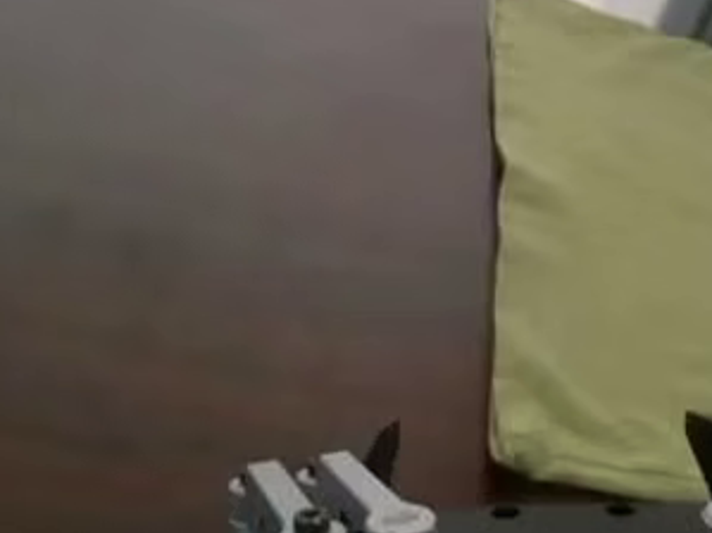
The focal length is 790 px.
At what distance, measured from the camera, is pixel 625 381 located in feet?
0.959

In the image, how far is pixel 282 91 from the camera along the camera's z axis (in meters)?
0.418

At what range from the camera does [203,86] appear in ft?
1.343

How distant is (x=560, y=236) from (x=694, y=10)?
523mm

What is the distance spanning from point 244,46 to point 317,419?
0.828 ft

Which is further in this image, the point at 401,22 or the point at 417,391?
the point at 401,22

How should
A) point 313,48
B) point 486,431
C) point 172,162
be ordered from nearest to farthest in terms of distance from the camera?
point 486,431 → point 172,162 → point 313,48

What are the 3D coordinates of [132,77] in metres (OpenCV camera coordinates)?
(-0.106, -0.092, 0.406)

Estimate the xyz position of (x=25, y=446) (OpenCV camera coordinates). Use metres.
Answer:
(-0.093, 0.052, 0.251)

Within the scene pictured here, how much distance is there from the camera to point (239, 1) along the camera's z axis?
486 mm

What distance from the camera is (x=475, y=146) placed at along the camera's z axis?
0.409m

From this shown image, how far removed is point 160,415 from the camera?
264mm

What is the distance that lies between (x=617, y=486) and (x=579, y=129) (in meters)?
0.237

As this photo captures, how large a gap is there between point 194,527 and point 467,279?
0.147 meters

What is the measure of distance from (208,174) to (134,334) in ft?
0.311

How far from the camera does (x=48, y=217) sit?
325 millimetres

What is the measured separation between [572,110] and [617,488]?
25.8 cm

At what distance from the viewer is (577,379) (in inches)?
11.44

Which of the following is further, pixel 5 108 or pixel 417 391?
pixel 5 108

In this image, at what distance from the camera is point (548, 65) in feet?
1.604

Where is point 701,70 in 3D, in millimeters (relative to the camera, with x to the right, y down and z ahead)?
(243, -140, 517)

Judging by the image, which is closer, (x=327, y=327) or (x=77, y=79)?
(x=327, y=327)

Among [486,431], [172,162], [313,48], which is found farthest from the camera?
[313,48]
